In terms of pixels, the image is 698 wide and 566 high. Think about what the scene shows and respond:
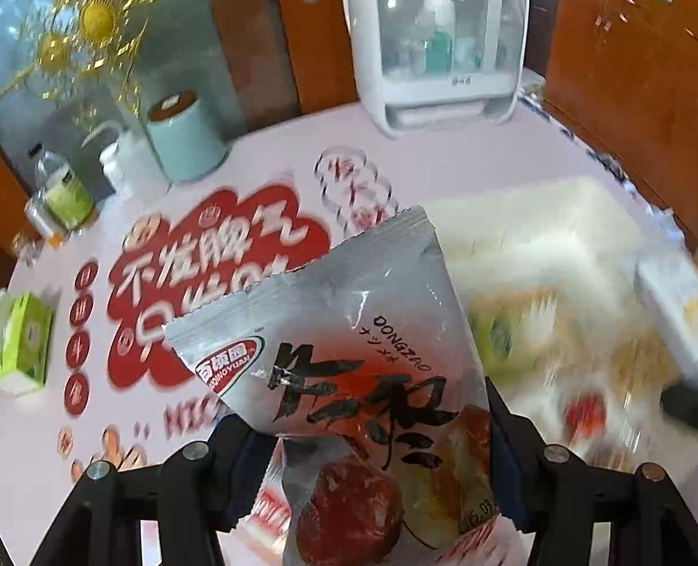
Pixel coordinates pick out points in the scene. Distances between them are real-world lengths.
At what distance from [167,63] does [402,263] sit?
0.622 metres

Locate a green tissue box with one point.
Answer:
[23,347]

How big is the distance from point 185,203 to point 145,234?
79 mm

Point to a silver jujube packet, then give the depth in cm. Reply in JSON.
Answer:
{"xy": [351, 364], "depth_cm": 8.2}

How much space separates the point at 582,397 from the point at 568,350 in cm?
4.6

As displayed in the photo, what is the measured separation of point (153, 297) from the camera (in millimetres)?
410

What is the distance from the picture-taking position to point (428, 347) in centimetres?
8.8

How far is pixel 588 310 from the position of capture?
32.5 cm

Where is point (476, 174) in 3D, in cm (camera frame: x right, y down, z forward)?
(18.0, -15.6, 46.4)

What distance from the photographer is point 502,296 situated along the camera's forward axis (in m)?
0.322

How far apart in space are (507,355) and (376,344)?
9.06 inches

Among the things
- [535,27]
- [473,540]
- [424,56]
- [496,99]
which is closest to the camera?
[473,540]

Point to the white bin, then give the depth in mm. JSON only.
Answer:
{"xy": [593, 226], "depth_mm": 340}

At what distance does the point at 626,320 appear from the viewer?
0.307 m

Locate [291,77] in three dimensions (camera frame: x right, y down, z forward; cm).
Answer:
(-11.2, -38.1, 57.3)

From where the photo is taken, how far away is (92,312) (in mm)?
411

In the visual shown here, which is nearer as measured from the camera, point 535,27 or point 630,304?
point 630,304

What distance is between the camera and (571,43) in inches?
53.32

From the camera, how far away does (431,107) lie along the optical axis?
481 millimetres

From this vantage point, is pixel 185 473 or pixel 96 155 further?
pixel 96 155
